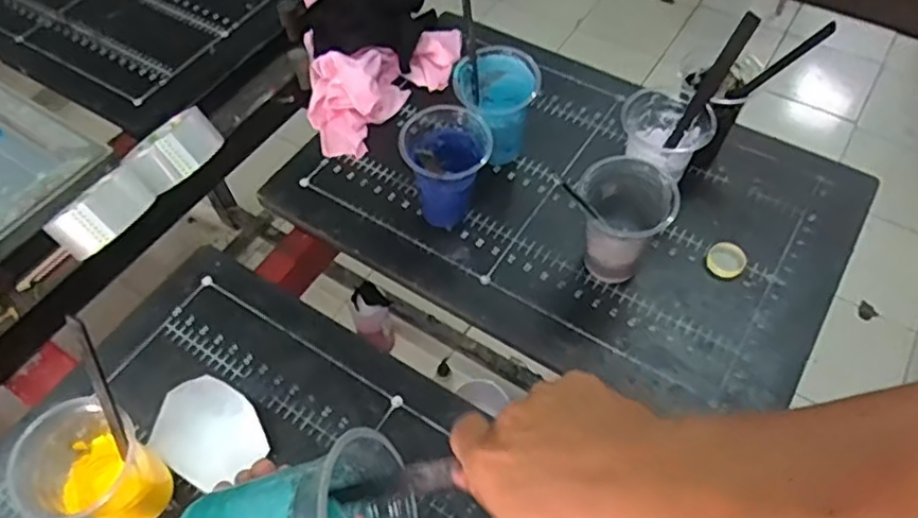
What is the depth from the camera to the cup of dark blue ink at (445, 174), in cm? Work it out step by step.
Edge pixels: (445, 104), (445, 230)
Actual size across the view ≈ 13.1 cm
Size in pixels = 230 - 104 = 126 px
Focal length ≈ 660 px
Distance from the camera = focal length · actual size / size in pixels = 660 · 13.1 / 126 = 68.6 cm
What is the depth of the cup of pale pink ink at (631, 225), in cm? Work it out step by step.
Edge pixels: (622, 155), (622, 282)
Actual size across the view ≈ 12.4 cm
Size in pixels = 282 - 155 = 127 px
Distance from the camera = focal length · actual size / size in pixels = 660 · 12.4 / 127 = 64.4 cm
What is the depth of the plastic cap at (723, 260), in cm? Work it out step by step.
Edge pixels: (704, 260), (747, 260)
Actual size across the view ≈ 4.5 cm
Size in pixels = 747 - 704 = 43 px
Distance from the camera = focal length · actual size / size in pixels = 660 · 4.5 / 43 = 69.1 cm
